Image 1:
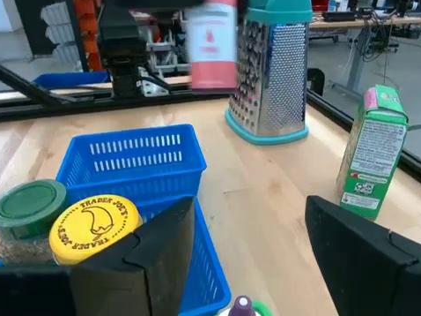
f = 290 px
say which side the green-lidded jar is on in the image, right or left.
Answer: left
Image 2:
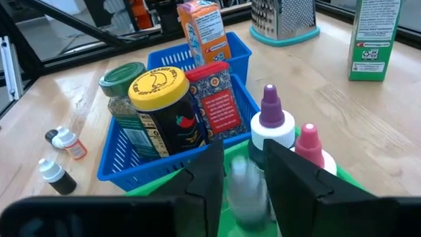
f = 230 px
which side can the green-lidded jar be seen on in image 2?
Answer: left
